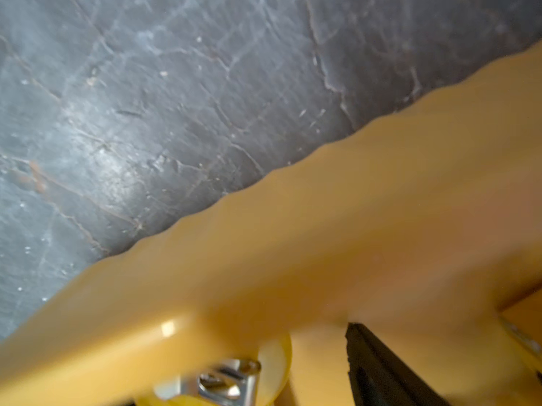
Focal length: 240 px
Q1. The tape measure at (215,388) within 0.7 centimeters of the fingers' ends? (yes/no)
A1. no

